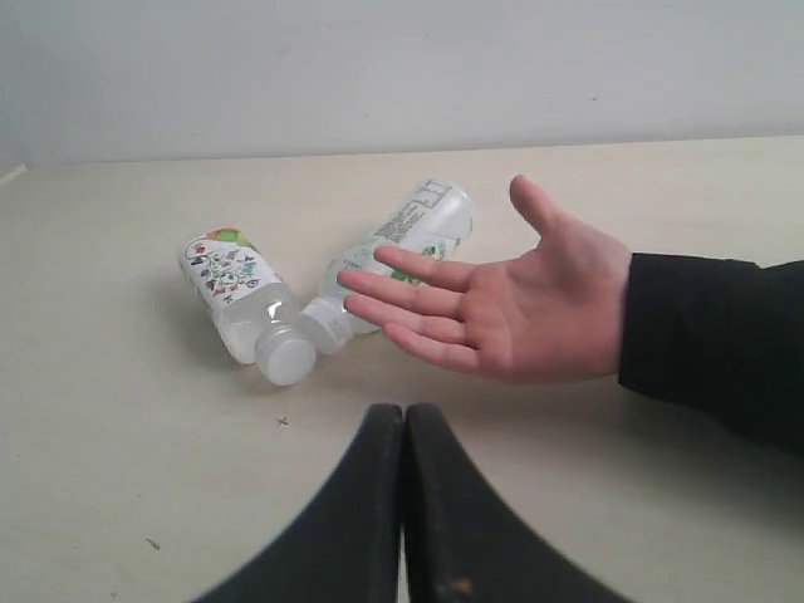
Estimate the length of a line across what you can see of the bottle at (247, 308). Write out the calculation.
True span ~ 6.1 cm
Edge pixels: (214, 327), (286, 286)
Span in pixels = sqrt((286 - 214)**2 + (327 - 286)**2) = 83 px
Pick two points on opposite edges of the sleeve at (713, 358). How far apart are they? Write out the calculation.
True span ~ 7.2 cm
Edge pixels: (711, 414), (718, 260)
Span in pixels = sqrt((718 - 711)**2 + (414 - 260)**2) = 154 px
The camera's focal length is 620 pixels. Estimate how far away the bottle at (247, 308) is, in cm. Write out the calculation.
Distance from the camera = focal length * true span / span in pixels = 620 * 6.1 / 83 = 45.6 cm
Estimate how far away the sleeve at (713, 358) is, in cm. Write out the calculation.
Distance from the camera = focal length * true span / span in pixels = 620 * 7.2 / 154 = 29.0 cm
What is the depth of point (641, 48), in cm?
57.5
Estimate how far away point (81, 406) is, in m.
0.502
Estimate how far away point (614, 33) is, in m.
0.573
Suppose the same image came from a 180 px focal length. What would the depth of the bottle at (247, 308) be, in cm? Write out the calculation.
Distance from the camera = focal length * true span / span in pixels = 180 * 6.1 / 83 = 13.2 cm
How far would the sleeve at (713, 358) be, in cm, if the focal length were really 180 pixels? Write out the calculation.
Distance from the camera = focal length * true span / span in pixels = 180 * 7.2 / 154 = 8.4 cm
